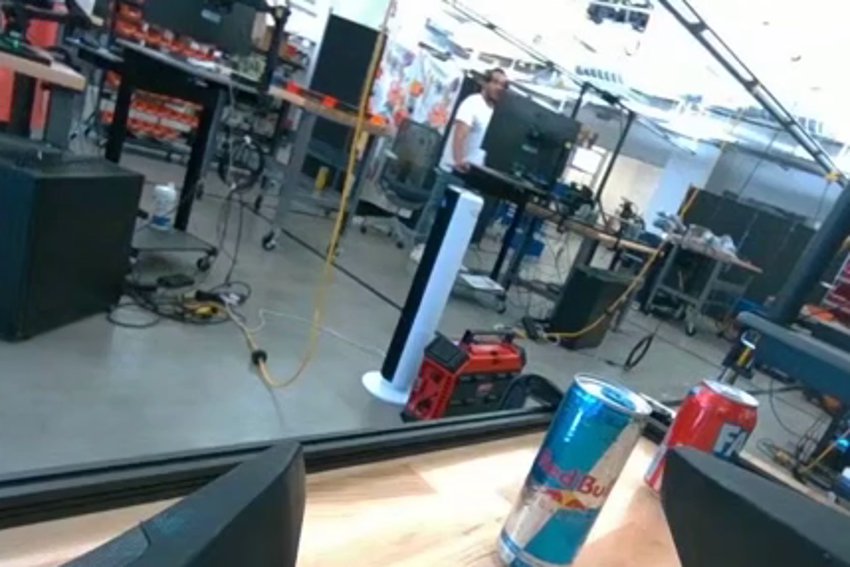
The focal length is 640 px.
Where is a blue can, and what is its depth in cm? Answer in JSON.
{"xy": [569, 480], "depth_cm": 39.2}
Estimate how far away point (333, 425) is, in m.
2.264
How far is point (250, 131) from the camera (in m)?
3.450
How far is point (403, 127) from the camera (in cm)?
476.9
